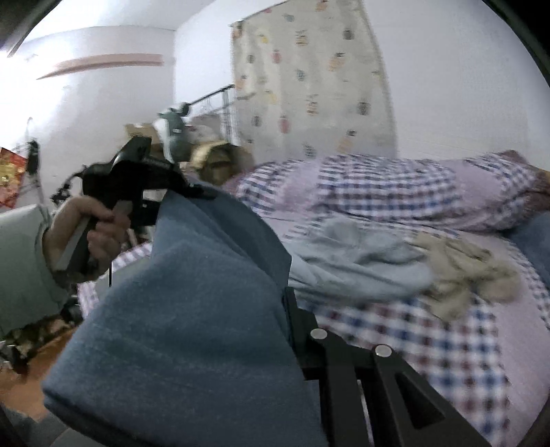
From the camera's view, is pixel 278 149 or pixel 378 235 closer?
pixel 378 235

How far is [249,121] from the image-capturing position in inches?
59.38

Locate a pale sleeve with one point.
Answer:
(20, 268)

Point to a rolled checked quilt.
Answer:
(395, 186)

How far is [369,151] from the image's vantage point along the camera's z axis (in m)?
1.139

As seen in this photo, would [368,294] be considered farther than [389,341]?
Yes

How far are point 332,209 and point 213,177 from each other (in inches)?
39.39

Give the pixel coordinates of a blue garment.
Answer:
(193,326)

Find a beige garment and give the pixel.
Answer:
(471, 275)

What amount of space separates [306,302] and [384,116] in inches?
47.72

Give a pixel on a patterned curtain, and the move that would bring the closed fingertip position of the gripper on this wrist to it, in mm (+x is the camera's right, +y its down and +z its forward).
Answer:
[309,78], offset (263, -1133, 998)

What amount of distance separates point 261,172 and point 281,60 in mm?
972

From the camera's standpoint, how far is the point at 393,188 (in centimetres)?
75.2

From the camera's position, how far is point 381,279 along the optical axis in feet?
1.311

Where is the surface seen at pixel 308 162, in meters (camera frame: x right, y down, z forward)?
(0.204, -0.424, 1.108)

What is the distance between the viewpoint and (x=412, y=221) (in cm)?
72.2

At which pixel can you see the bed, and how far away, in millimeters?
(429, 344), 266 millimeters

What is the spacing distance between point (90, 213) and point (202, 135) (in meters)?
1.739

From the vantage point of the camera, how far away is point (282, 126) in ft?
4.559

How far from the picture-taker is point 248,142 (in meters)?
1.592

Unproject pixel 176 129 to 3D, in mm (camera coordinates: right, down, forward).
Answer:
(-764, -887, 1419)

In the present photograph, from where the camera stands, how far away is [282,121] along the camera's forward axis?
1375 millimetres

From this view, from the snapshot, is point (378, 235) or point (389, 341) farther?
point (378, 235)
